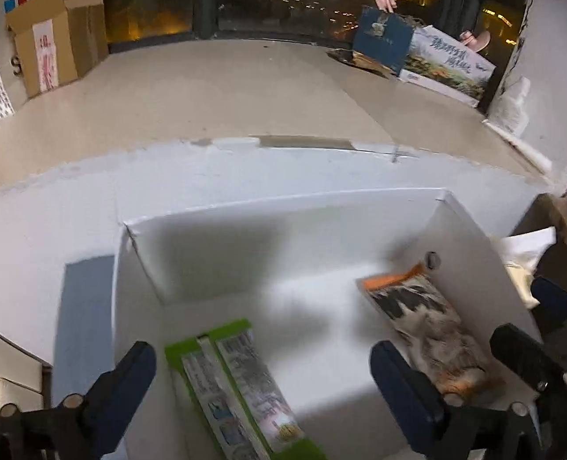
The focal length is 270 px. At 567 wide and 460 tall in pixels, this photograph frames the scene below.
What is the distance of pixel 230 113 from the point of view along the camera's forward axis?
0.24m

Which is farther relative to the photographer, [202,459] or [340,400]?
[340,400]

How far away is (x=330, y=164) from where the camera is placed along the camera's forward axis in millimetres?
248

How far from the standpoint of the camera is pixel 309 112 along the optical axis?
264 mm

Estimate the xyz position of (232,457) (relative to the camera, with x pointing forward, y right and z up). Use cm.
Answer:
(14.5, -3.5, -16.7)

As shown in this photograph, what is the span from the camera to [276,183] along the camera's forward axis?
25.1cm

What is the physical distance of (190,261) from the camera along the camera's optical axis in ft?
0.65

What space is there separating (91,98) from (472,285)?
0.49m

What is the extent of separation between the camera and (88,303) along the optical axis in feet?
0.72

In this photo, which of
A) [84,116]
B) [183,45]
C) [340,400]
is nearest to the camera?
[340,400]

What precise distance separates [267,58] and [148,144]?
331 millimetres

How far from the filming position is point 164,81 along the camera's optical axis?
29.9 cm

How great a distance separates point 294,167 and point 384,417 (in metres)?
0.24

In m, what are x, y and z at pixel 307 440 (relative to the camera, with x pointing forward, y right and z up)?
(0.167, 0.023, -0.165)

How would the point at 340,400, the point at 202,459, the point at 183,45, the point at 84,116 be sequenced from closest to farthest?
the point at 202,459, the point at 340,400, the point at 84,116, the point at 183,45

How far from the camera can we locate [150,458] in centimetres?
8.7

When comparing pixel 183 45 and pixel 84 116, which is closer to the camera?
pixel 84 116

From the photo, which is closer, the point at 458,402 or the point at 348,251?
the point at 458,402

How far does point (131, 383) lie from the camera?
0.233 feet

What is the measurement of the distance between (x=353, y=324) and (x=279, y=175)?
15.8cm

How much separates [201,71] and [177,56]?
145 millimetres

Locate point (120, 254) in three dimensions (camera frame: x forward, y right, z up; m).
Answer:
(0.137, -0.094, -0.012)

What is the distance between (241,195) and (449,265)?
0.722 ft
